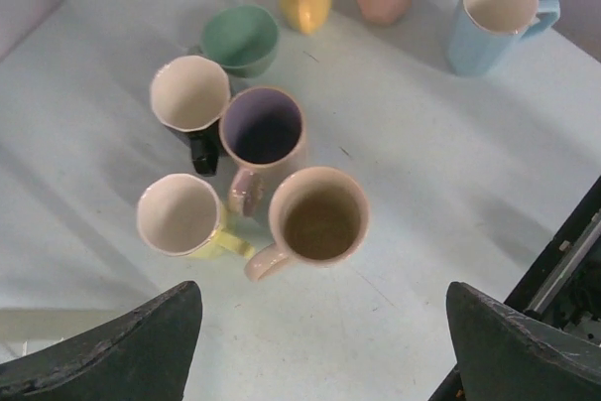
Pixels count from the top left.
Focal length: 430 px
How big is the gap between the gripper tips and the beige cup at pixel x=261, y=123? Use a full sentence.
The beige cup at pixel x=261, y=123 lies roughly 14 inches from the fingertips.

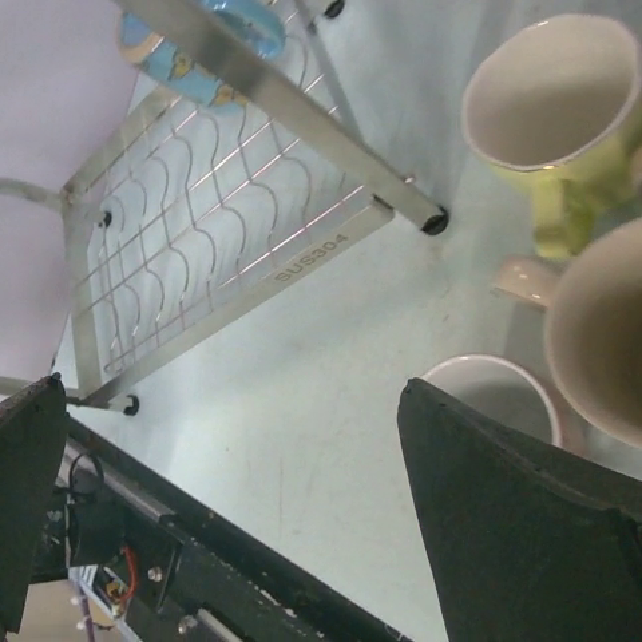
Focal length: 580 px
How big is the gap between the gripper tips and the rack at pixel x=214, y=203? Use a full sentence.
The rack lies roughly 17 inches from the fingertips.

